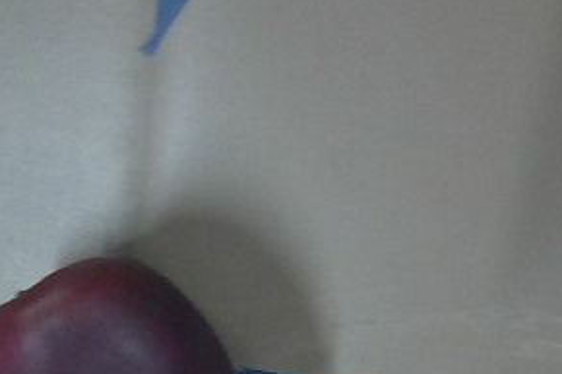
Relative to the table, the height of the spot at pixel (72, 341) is 5.4 centimeters.
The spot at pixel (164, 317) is 4.3 centimeters above the table.
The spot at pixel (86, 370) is 5.6 centimeters above the table.
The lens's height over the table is 26.0 centimeters.
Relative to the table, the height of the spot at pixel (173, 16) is 0.0 centimeters.
